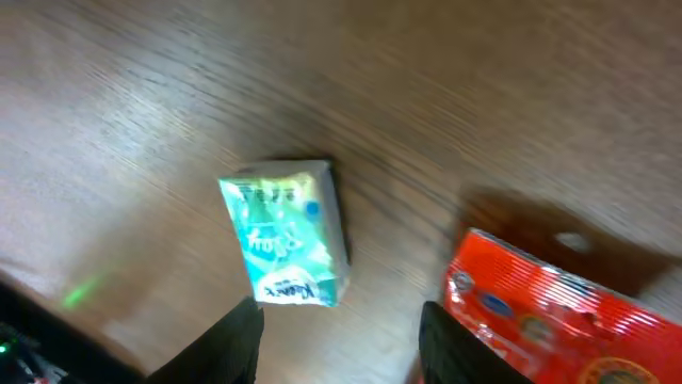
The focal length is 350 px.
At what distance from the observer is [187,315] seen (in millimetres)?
275

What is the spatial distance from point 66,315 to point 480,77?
16.53 inches

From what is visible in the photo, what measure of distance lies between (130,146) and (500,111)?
204 mm

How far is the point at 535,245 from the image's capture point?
6.30 inches

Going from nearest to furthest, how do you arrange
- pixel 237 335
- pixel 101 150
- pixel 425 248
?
1. pixel 237 335
2. pixel 425 248
3. pixel 101 150

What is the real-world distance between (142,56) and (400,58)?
13.3 centimetres

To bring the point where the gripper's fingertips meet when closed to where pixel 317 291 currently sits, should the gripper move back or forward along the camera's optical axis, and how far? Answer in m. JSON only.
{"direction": "forward", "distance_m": 0.079}

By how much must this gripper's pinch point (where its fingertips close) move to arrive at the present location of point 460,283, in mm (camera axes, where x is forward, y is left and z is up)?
(65, -57, -8)

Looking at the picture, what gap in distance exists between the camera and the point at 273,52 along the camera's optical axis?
0.512 ft

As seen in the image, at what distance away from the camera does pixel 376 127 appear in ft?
0.515

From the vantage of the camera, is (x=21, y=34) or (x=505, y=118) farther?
(x=21, y=34)

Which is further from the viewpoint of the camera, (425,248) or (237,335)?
(425,248)

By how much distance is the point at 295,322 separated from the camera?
0.238 metres

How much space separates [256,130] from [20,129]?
0.601ft

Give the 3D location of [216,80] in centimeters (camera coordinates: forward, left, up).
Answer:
(17.1, 6.0, 5.5)

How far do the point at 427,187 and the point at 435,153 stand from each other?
1.7cm

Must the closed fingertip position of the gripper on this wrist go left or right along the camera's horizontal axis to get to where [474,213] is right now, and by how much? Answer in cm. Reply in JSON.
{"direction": "right", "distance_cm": 6.4}

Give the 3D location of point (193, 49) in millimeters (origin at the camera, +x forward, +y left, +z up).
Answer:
(167, 70, 69)

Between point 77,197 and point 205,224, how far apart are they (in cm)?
10.9

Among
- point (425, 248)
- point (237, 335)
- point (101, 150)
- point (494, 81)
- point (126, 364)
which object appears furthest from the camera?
point (126, 364)

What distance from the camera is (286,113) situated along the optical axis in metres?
0.168

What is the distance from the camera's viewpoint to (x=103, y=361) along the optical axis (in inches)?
13.97

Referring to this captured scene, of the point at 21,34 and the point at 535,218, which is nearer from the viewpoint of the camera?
the point at 535,218

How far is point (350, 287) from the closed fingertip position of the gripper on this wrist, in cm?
11.6

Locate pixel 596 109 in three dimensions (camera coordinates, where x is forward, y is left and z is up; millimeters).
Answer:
(129, -97, 31)

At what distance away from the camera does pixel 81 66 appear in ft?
0.632

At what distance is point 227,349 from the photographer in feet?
0.228
